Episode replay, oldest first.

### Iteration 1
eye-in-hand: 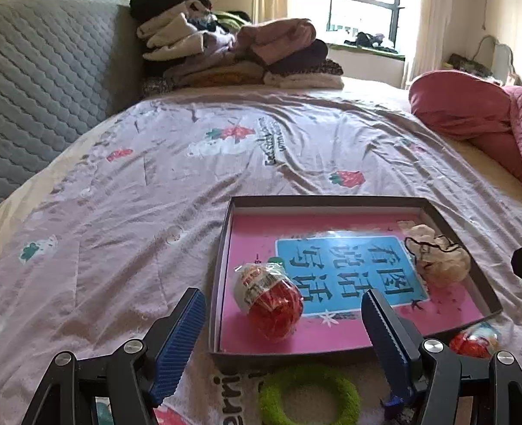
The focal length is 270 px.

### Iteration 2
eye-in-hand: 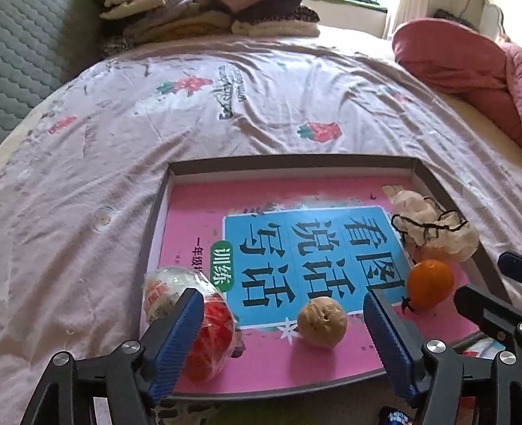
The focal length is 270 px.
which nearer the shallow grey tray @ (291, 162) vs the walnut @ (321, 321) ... the walnut
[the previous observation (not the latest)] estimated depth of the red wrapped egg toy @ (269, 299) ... 8 in
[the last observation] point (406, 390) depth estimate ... 2 in
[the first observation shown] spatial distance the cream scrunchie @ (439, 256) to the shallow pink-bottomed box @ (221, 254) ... 9 in
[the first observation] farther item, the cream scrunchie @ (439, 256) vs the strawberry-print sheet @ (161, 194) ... the strawberry-print sheet
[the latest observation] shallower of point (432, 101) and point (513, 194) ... point (513, 194)
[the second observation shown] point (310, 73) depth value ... 21 in
